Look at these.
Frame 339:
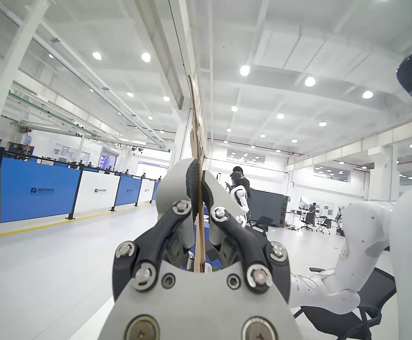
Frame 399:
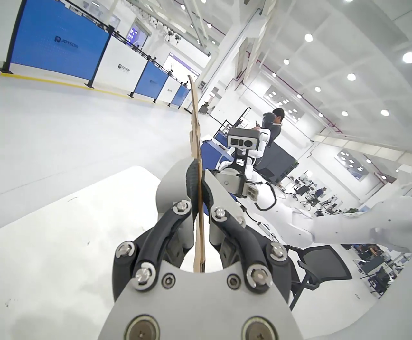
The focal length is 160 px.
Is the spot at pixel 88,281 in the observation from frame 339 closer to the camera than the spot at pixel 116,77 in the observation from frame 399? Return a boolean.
True
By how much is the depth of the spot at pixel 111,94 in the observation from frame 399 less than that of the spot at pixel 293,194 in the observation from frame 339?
3.06m
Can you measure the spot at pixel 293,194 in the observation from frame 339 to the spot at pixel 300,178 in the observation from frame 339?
0.76m
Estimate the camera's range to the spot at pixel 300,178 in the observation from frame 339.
6.45m
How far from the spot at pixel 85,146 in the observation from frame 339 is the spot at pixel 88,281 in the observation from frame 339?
5.43m
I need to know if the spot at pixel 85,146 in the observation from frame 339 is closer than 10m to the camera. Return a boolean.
True
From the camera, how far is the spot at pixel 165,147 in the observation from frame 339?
6.62m
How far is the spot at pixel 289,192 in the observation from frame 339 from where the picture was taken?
6.43m
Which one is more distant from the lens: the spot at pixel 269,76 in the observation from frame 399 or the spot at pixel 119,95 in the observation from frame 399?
The spot at pixel 269,76 in the observation from frame 399
